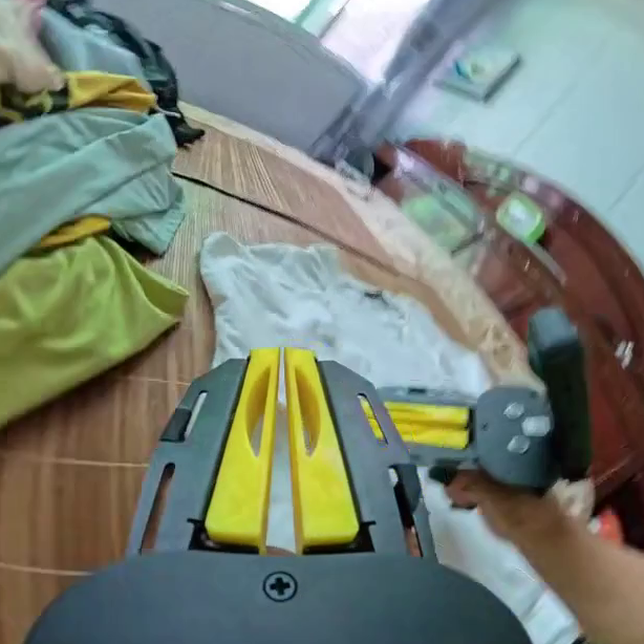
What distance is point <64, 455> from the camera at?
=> 14.2 centimeters
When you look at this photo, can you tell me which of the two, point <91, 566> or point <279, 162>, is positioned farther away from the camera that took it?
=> point <279, 162>
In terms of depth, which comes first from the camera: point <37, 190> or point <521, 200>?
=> point <37, 190>
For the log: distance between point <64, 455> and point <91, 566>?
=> 8.1 centimeters
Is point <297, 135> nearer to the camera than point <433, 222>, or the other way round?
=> point <433, 222>
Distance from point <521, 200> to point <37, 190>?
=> 172.7 centimeters
